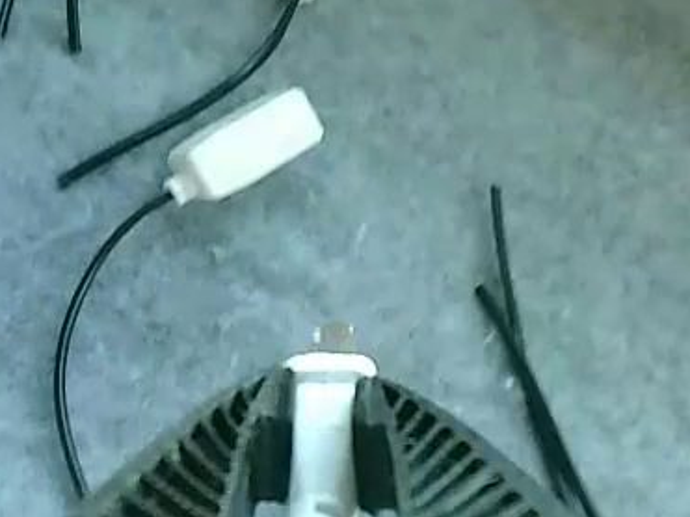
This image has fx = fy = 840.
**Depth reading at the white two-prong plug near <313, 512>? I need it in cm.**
11.5

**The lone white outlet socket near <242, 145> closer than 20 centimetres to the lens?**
Nope.

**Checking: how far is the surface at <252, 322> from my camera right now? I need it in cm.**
28.2

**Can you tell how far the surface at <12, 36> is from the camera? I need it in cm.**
30.9

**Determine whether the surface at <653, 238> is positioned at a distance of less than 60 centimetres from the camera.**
Yep.

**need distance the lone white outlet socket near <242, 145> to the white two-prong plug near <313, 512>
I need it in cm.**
18.2

